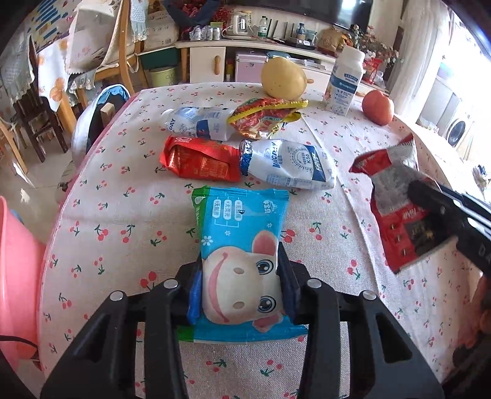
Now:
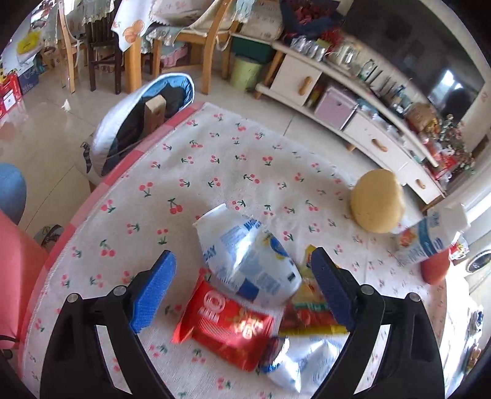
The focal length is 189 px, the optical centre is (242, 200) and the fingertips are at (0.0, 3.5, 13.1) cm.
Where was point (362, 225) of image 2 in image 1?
[278, 96]
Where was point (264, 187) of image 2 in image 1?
[197, 102]
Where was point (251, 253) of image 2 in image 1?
[197, 113]
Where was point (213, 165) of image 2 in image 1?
[160, 107]
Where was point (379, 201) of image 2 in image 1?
[276, 72]
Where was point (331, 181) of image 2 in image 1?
[246, 88]
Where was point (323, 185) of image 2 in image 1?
[240, 91]
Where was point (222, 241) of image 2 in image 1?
[176, 114]
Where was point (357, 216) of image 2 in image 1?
[271, 92]
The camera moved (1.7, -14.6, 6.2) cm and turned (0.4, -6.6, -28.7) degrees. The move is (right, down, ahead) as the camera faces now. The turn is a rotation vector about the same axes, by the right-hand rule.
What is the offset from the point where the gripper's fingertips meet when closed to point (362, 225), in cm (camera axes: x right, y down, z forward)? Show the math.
Match in image 1: (278, 96)
Lens distortion: too large to triangulate
Depth ≈ 20.7 cm
Right of the camera ≈ 15.5 cm
Down from the camera ≈ 3.2 cm
From the fingertips = (right, down, depth) - fingertips = (15.5, 3.2, 20.7) - (0.0, 3.5, 13.1) = (15.5, -0.3, 7.6) cm
Between the fingers? no
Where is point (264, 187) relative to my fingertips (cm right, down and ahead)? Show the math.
Match in image 1: (197, 102)
Lens distortion: too large to triangulate
Depth ≈ 20.6 cm
Right of the camera = (x - centre x) · depth / focal length = (264 - 242) · 20.6 / 189 = 2.4 cm
Down from the camera = (y - centre y) · depth / focal length = (187 - 200) · 20.6 / 189 = -1.4 cm
From the fingertips = (right, down, depth) - fingertips = (2.4, -1.4, 20.6) - (0.0, 3.5, 13.1) = (2.4, -4.9, 7.5) cm
Between the fingers? no
